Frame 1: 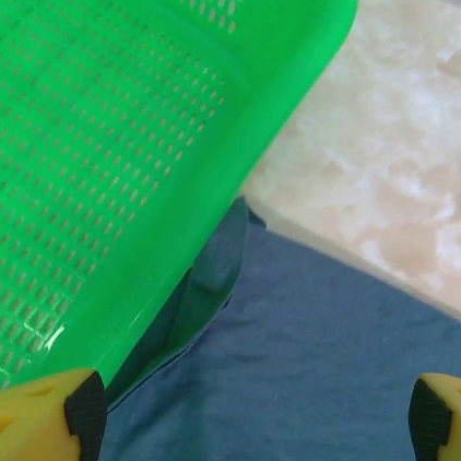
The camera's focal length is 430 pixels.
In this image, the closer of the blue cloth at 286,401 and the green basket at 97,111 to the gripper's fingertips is the blue cloth.
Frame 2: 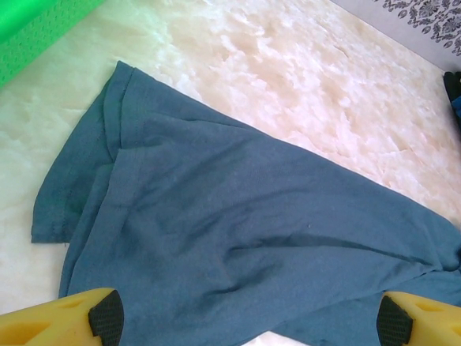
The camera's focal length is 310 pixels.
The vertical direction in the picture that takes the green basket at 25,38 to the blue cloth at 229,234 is down.
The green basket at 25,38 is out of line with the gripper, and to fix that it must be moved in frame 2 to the right.
